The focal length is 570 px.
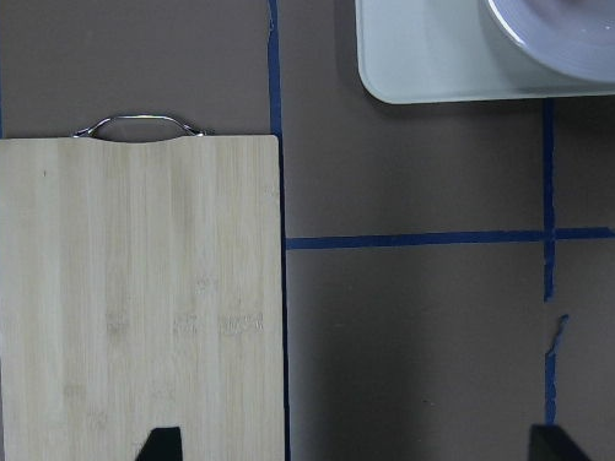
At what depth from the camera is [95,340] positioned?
493mm

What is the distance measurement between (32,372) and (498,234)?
0.425 m

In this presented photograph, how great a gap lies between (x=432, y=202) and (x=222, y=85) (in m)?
0.210

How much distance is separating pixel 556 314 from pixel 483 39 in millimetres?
250

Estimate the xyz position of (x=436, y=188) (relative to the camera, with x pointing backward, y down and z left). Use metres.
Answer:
(-0.499, -0.037, -0.113)

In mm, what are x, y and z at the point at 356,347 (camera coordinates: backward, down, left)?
(-504, 104, -44)

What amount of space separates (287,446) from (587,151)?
1.227 feet

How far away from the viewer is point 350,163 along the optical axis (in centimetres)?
49.9

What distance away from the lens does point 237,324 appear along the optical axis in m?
0.496

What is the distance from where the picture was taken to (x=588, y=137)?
0.501 m

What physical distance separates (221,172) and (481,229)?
23.3 centimetres

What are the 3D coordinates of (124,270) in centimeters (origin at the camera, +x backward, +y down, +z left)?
(-49.2, 3.5, 15.8)

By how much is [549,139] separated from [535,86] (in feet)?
0.156

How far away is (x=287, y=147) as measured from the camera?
1.631 ft

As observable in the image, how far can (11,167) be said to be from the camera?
1.601 feet

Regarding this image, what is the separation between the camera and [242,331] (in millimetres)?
496

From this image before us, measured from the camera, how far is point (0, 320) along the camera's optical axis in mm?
492

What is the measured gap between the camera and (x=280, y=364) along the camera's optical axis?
0.498 meters
